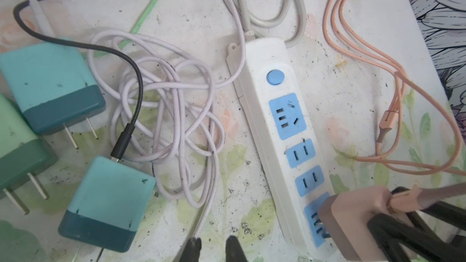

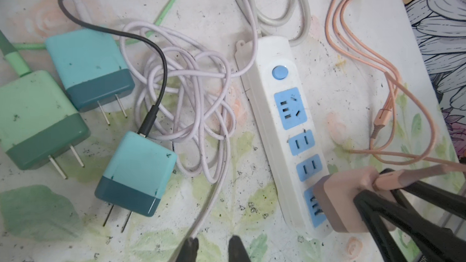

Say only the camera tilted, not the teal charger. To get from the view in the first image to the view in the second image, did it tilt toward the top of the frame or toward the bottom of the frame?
Toward the top of the frame
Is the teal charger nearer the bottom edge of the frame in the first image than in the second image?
No
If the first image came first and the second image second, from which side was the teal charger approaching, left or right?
Left
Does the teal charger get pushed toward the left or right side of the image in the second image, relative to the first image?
Right
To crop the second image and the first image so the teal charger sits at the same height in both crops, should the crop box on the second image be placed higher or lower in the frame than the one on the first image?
Lower
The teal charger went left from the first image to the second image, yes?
No
